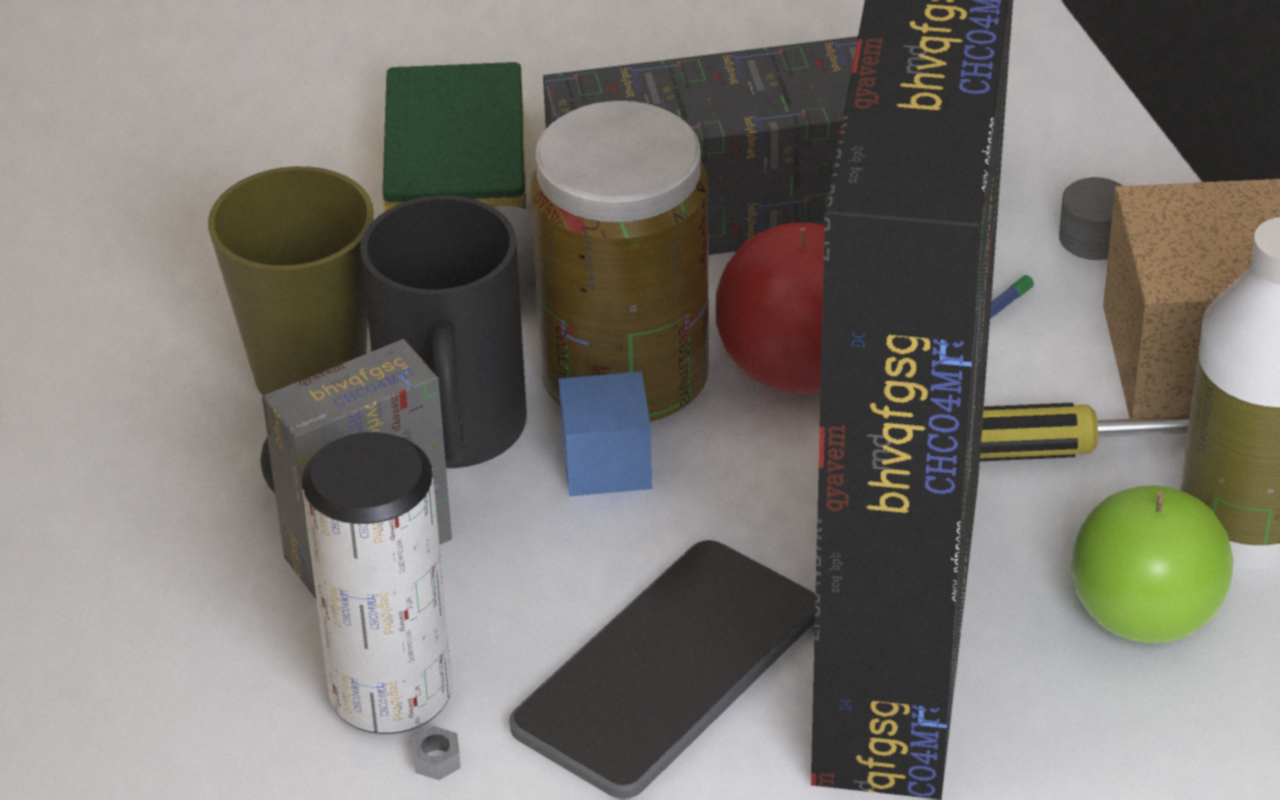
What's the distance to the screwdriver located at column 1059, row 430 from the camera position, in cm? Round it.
143
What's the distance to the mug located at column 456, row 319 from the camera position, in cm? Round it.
138
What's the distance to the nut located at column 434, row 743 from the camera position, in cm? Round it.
131
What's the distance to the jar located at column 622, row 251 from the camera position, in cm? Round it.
139
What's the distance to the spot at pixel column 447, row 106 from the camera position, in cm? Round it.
160
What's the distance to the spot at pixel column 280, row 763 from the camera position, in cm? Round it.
131
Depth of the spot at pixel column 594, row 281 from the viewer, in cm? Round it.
140
